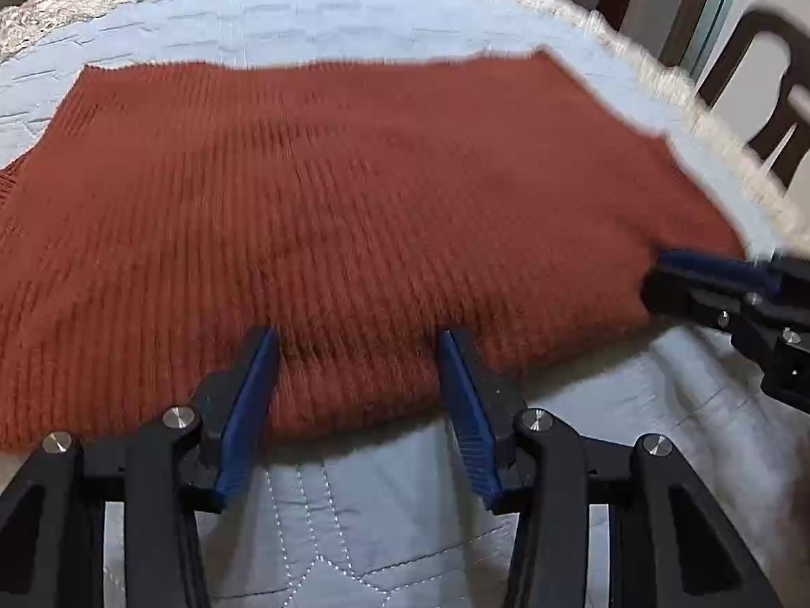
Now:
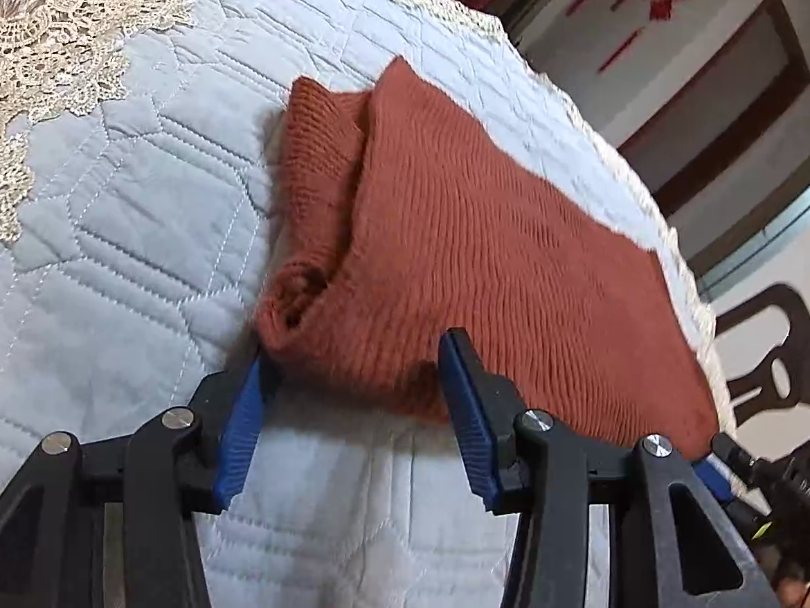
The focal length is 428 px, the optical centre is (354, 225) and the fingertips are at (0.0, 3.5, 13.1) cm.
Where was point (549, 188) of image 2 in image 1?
[329, 68]
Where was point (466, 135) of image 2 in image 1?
[170, 91]
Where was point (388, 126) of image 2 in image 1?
[42, 160]
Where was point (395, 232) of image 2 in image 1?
[15, 274]
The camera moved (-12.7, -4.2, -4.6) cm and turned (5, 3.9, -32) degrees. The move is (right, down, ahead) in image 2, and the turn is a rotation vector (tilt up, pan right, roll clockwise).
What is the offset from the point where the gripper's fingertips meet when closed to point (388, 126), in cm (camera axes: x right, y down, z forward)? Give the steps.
In image 1: (42, 160)
Lens distortion: too large to triangulate
Depth ≈ 18.6 cm
Right of the camera = (x − centre x) × depth / focal length = (388 − 354) × 18.6 / 428 = 1.5 cm
Down from the camera = (y − centre y) × depth / focal length = (126 − 225) × 18.6 / 428 = -4.3 cm
Offset = (right, down, depth) − fingertips = (1.5, -4.3, 18.6) − (0.0, 3.5, 13.1) = (1.5, -7.8, 5.5) cm
Between the fingers? no
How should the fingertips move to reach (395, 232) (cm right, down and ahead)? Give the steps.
In image 1: (15, 274)
Lens distortion: too large to triangulate
Depth ≈ 14.5 cm
Right of the camera = (x − centre x) × depth / focal length = (395 − 354) × 14.5 / 428 = 1.4 cm
Down from the camera = (y − centre y) × depth / focal length = (232 − 225) × 14.5 / 428 = 0.2 cm
Offset = (right, down, depth) − fingertips = (1.4, 0.2, 14.5) − (0.0, 3.5, 13.1) = (1.4, -3.3, 1.4) cm
Between the fingers? no
